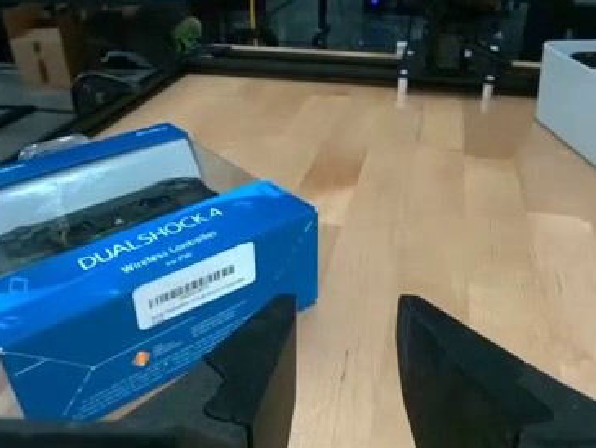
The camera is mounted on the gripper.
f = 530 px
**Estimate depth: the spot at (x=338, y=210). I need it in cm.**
43.5 centimeters

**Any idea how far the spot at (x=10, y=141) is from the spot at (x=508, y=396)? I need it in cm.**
315.9 centimeters

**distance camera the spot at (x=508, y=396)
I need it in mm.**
65 millimeters

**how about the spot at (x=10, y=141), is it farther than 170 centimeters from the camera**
yep

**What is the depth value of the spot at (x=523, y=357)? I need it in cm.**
29.2 centimeters

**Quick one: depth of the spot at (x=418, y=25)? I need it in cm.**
71.7 centimeters

